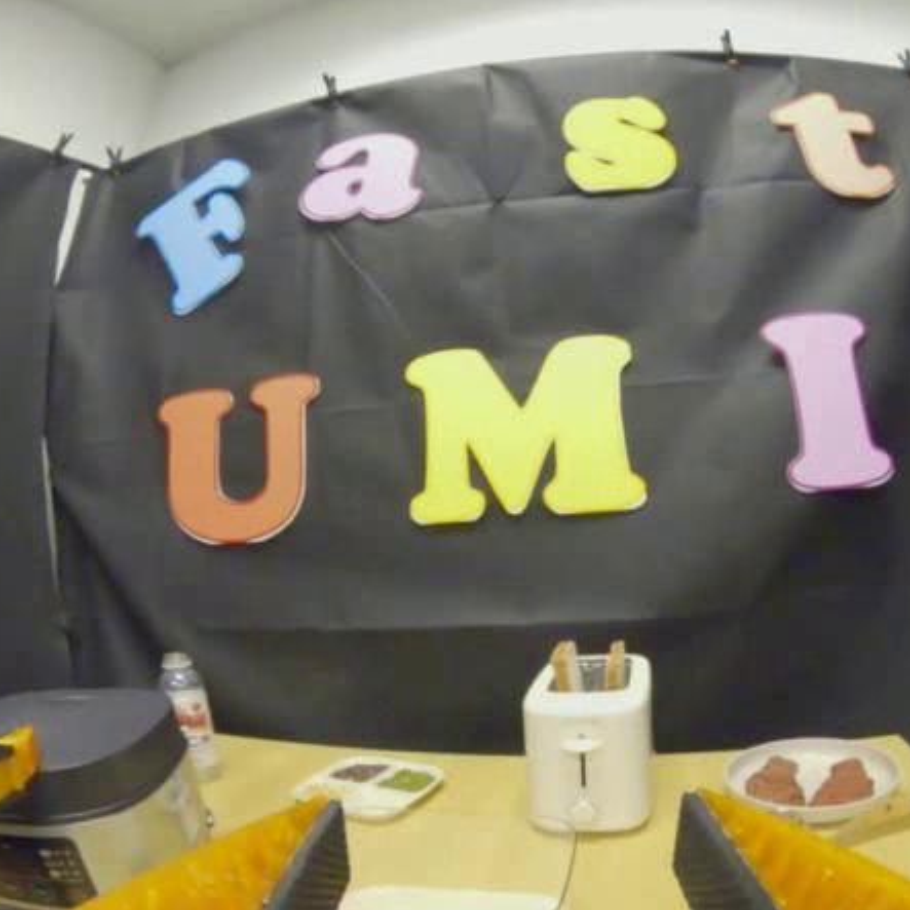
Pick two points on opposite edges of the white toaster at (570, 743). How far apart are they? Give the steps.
True size ≈ 12.8 cm
Endpoints: (524, 743), (652, 743)
Apparent size = 652 - 524 = 128 px
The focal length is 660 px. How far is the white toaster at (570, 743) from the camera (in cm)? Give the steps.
Distance from the camera = focal length * true size / apparent size = 660 * 12.8 / 128 = 66.0 cm
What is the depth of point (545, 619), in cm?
96.0
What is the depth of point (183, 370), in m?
1.061
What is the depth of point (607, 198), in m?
0.951
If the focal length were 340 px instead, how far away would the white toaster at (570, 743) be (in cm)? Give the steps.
Distance from the camera = focal length * true size / apparent size = 340 * 12.8 / 128 = 34.0 cm
